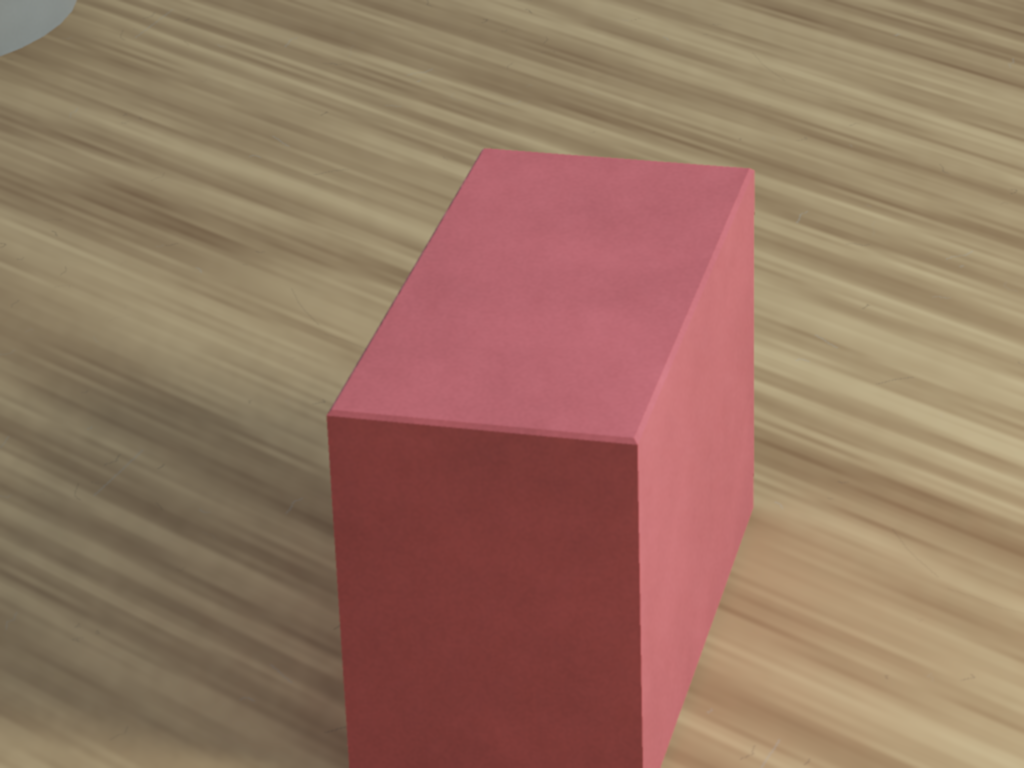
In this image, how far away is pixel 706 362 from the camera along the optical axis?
659 millimetres

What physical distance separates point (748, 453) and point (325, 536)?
0.088m

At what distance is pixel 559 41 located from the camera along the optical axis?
0.947 metres

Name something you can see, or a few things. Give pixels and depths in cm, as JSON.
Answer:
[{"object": "box", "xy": [547, 466], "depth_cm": 60.6}]

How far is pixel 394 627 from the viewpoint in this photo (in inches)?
24.82

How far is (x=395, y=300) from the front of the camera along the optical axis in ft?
2.125

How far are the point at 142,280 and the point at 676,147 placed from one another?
144 mm

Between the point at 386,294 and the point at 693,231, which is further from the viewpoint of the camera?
the point at 386,294

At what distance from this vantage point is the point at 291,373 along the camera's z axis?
0.788m

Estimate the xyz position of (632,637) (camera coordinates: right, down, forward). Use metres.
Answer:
(0.021, 0.044, 0.619)

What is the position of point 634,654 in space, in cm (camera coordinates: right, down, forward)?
(2.2, 4.7, 62.1)

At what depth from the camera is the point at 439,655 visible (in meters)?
0.631

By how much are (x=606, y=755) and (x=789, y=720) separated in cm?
4.6

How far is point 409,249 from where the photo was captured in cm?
84.1

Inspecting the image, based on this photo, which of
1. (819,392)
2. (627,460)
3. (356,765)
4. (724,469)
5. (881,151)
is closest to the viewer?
(627,460)

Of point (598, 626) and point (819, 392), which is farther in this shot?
point (819, 392)

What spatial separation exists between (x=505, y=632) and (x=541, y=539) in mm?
21

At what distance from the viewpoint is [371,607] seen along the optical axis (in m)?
0.630
